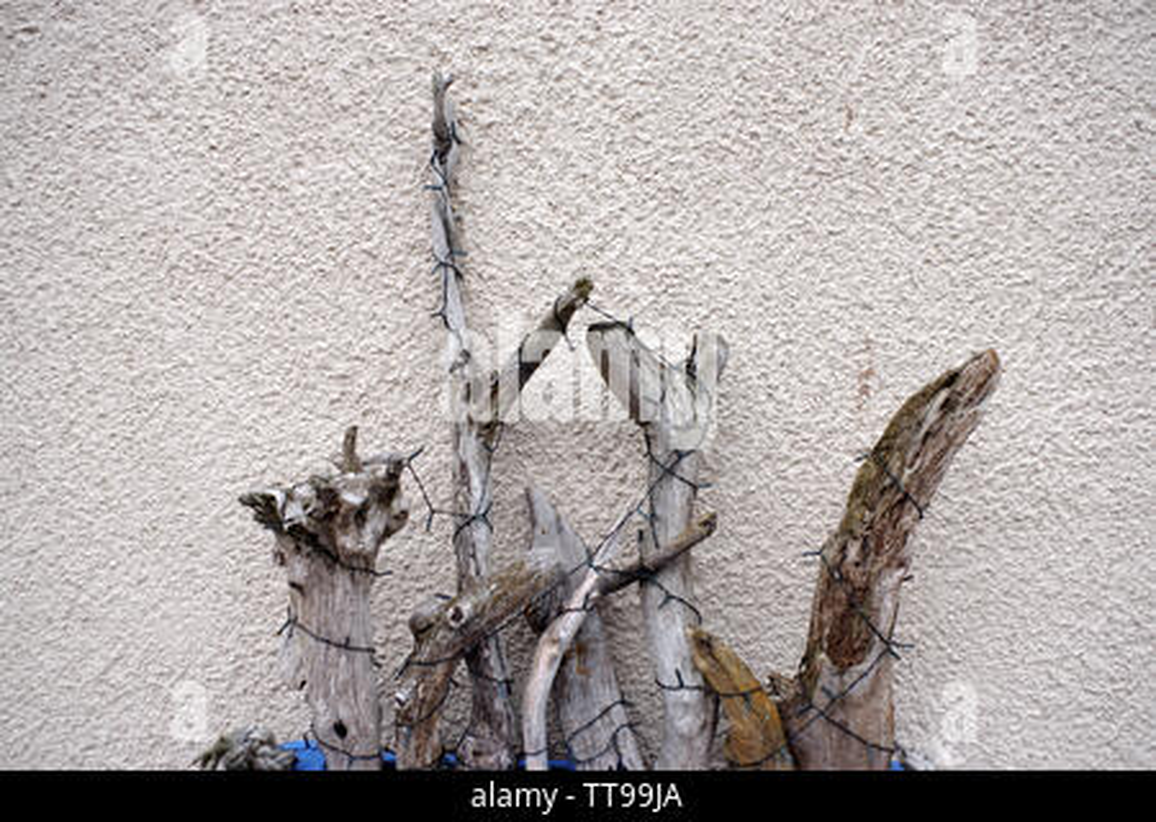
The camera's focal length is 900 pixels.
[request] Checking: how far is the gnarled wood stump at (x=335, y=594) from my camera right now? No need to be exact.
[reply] 112 centimeters.
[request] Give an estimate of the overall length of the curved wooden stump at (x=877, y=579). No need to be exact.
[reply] Estimated 52 centimeters.
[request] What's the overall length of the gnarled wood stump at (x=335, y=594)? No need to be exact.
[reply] 42 centimeters.
